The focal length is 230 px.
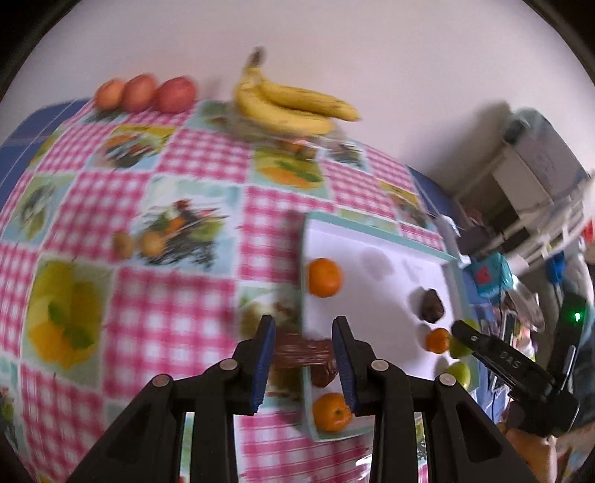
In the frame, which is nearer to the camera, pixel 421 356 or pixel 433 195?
pixel 421 356

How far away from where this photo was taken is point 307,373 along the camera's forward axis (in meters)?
0.169

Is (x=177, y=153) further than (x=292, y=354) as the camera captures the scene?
Yes

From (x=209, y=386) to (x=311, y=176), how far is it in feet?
1.040

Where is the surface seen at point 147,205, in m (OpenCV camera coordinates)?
(-0.171, -0.063, 0.208)

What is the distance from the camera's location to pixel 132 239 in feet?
0.571

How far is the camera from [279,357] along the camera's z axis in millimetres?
160

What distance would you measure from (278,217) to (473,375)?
379 millimetres

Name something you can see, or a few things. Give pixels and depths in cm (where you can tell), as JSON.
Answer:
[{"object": "white tray", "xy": [307, 238]}, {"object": "dark brown wrinkled fruit", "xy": [298, 351], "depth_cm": 16.7}]

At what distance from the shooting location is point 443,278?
0.346m

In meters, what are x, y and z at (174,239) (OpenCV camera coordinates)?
(-0.128, -0.022, 0.206)

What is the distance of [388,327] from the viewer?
252 mm

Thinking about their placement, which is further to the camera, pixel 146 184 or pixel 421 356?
pixel 421 356

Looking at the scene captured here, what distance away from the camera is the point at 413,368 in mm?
239

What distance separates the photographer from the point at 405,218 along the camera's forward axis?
0.370m

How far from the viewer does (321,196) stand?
30.7 cm

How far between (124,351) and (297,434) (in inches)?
6.66

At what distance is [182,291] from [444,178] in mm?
725
